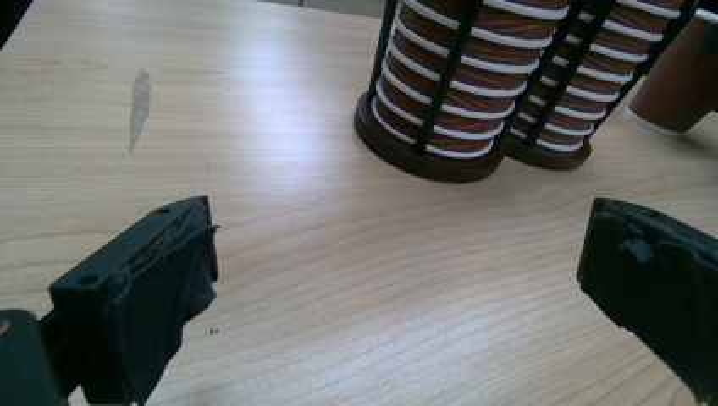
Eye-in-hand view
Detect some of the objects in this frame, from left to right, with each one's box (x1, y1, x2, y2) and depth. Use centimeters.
brown cup holder rack: [354, 0, 699, 183], 22.2 cm
brown ribbed paper cup: [376, 100, 493, 157], 22.8 cm
brown ribbed paper cup: [379, 78, 503, 134], 22.3 cm
brown ribbed paper cup: [384, 54, 513, 115], 20.7 cm
brown ribbed paper cup: [389, 32, 528, 90], 20.9 cm
brown ribbed paper cup: [400, 5, 540, 66], 18.4 cm
brown ribbed paper cup: [418, 0, 555, 39], 17.5 cm
brown ribbed paper cup: [513, 118, 583, 152], 26.8 cm
brown ribbed paper cup: [522, 103, 593, 130], 25.8 cm
brown ribbed paper cup: [533, 83, 608, 113], 25.2 cm
brown ribbed paper cup: [544, 64, 621, 96], 24.0 cm
brown ribbed paper cup: [557, 42, 635, 76], 23.0 cm
brown ribbed paper cup: [571, 20, 652, 54], 22.1 cm
brown ribbed paper cup: [586, 0, 682, 34], 21.3 cm
brown ribbed paper cup: [628, 10, 718, 134], 37.4 cm

